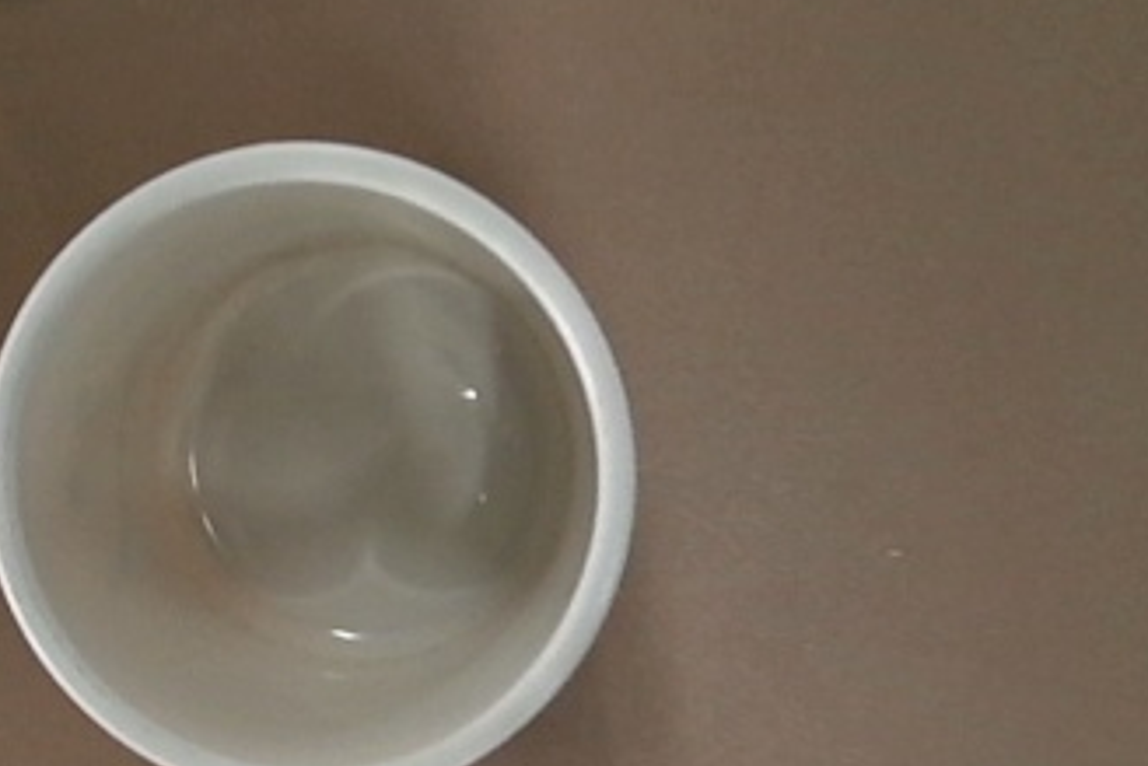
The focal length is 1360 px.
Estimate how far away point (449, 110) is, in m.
0.273
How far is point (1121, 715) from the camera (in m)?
0.284
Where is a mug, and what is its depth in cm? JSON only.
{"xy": [309, 435], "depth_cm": 28.4}
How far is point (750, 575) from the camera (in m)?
0.284
